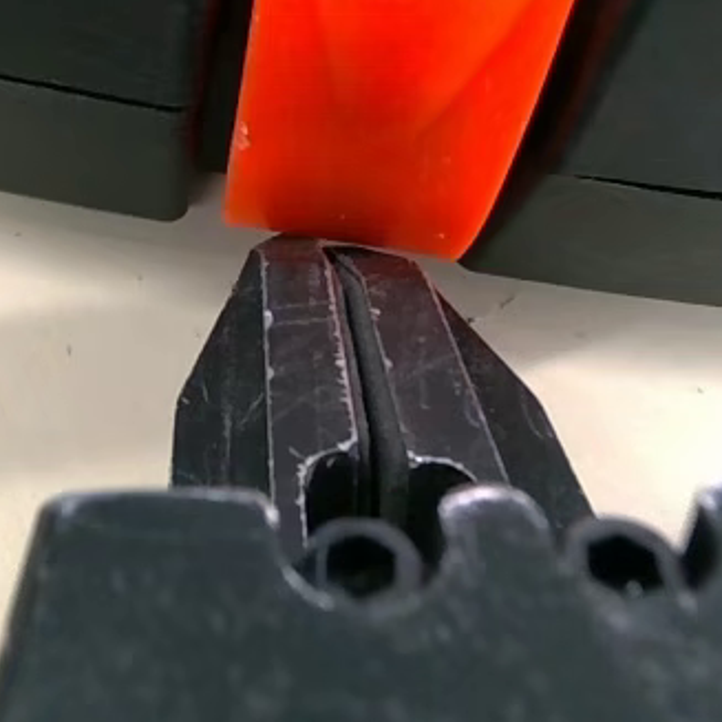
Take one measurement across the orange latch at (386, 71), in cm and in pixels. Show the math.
Actual size ≈ 2.6 cm
Opposite edges: (246, 49), (538, 96)
Size in the image = √((538 - 246)² + (96 - 49)²) = 296 px
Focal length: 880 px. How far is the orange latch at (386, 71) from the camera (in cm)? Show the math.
Distance = focal length × actual size / size in the image = 880 × 2.6 / 296 = 7.7 cm
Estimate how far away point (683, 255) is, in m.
0.10
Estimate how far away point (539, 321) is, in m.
0.12
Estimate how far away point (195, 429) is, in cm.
7.1
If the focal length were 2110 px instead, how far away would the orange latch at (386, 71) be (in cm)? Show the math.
Distance = focal length × actual size / size in the image = 2110 × 2.6 / 296 = 18.5 cm
